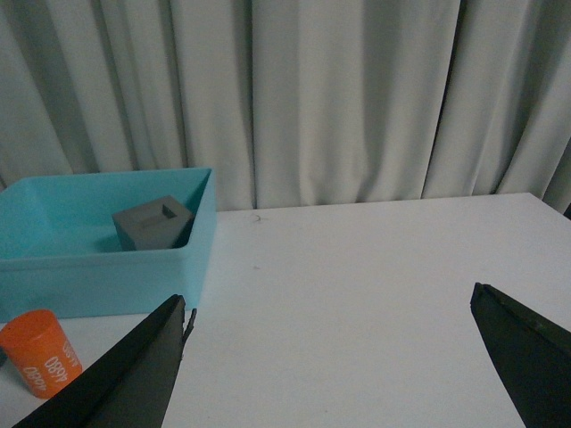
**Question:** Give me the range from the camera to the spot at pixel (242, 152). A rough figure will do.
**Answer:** Approximately 61cm.

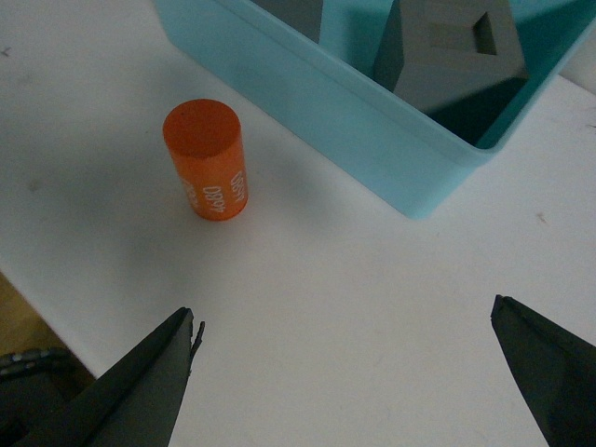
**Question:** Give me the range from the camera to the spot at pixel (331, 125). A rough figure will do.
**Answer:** Approximately 27cm.

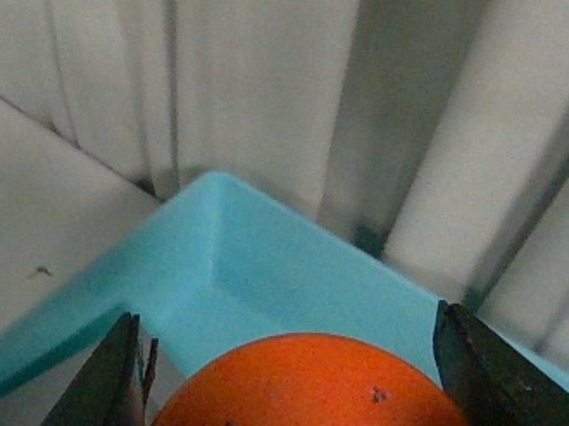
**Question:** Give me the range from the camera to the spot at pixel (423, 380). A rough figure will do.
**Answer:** Approximately 9cm.

